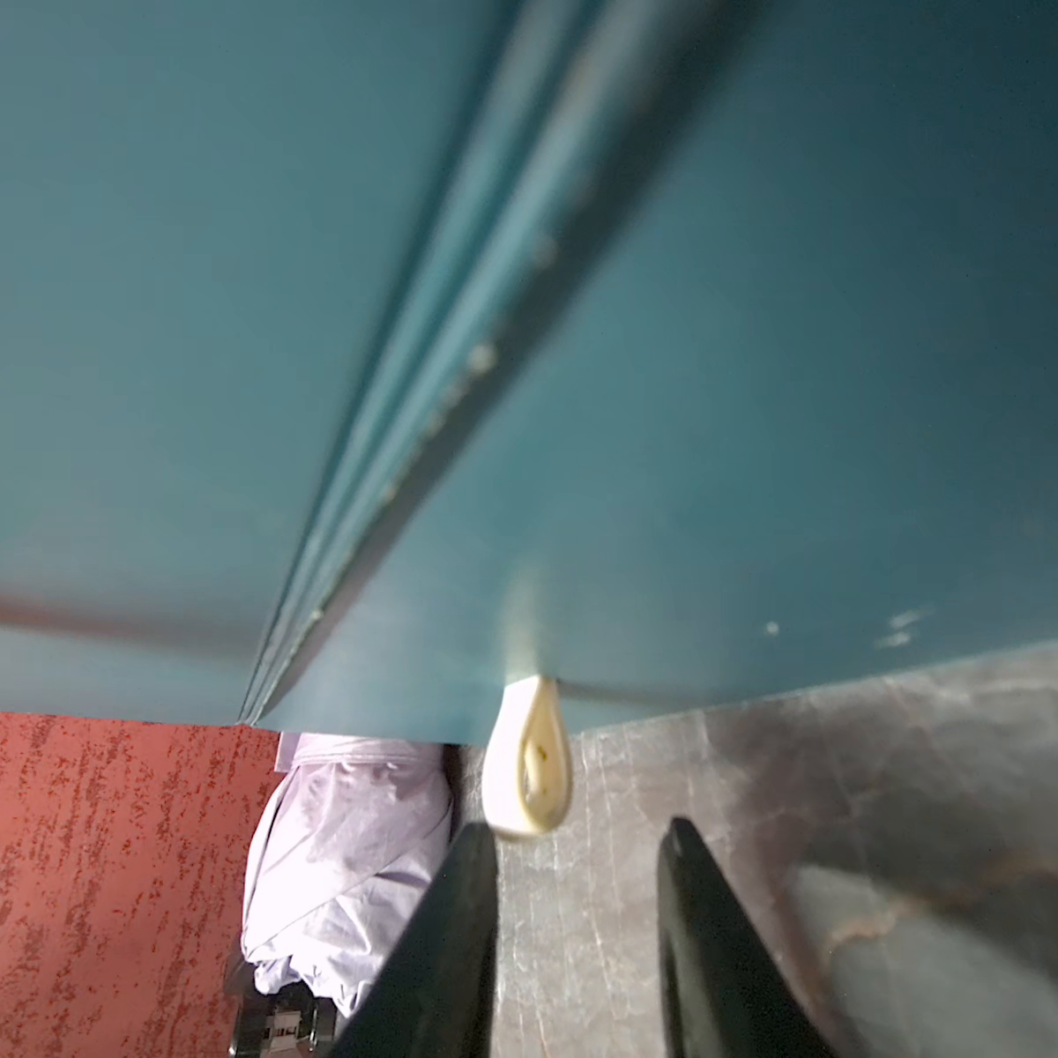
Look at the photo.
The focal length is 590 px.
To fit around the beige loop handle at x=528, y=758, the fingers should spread 1.5 cm.
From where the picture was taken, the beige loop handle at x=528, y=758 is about 9.6 cm away.
